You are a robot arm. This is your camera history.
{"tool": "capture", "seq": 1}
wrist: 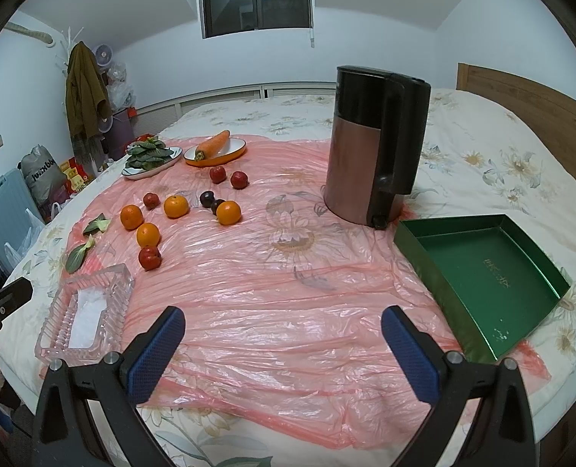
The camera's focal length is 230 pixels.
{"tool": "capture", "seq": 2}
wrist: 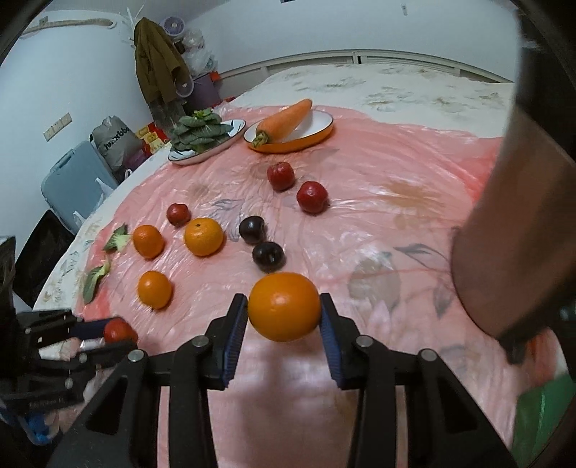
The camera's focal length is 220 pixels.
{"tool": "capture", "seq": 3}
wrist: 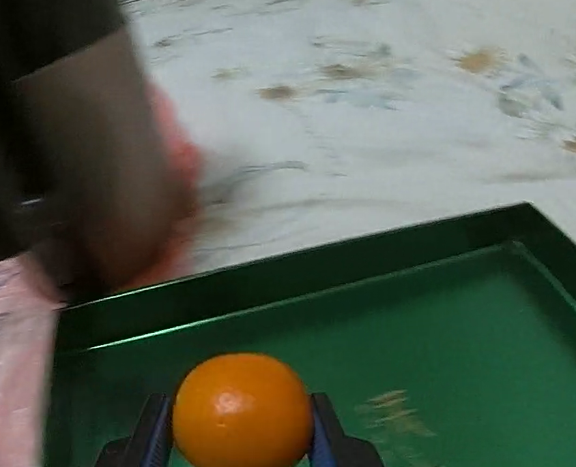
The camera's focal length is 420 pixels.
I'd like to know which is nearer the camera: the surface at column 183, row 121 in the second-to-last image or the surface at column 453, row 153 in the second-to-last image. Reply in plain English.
The surface at column 453, row 153 in the second-to-last image, it seems.
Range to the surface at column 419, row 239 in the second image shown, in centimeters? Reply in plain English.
Its depth is about 18.2 cm.
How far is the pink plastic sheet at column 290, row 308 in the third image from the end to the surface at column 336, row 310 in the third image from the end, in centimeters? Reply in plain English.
Just about 4.4 cm.
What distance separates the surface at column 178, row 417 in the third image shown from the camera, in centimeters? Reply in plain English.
Its depth is about 9.6 cm.
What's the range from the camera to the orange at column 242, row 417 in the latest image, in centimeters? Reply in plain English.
That's 9.0 cm.
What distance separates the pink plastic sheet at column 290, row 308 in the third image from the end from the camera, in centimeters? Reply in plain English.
The depth is 22.0 cm.
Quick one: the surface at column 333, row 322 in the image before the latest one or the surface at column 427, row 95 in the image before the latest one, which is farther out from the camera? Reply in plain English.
Farther: the surface at column 427, row 95 in the image before the latest one
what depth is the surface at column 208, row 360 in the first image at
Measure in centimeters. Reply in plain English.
It's about 17.3 cm away.
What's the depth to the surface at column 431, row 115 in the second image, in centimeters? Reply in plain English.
About 34.5 cm from the camera.
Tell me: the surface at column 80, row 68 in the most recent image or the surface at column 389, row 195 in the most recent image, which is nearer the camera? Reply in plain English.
The closer one is the surface at column 80, row 68 in the most recent image.
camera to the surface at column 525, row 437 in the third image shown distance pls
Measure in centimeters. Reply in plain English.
About 15.5 cm from the camera.
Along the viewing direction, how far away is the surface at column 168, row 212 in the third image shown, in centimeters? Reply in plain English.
The depth is 28.2 cm.
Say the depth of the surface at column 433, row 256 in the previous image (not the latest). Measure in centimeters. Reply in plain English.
It's about 17.0 cm away.
